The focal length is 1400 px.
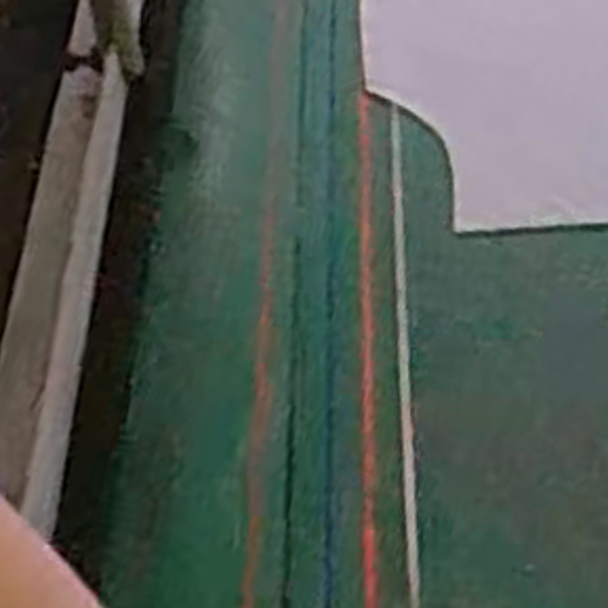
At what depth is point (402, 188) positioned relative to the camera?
0.707 meters

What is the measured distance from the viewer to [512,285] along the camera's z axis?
66.1 cm

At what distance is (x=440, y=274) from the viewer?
666 mm

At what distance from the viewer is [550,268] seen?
65.3cm

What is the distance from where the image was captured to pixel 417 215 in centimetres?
68.5

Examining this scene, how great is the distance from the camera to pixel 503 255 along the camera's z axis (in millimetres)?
655

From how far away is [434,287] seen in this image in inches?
26.34
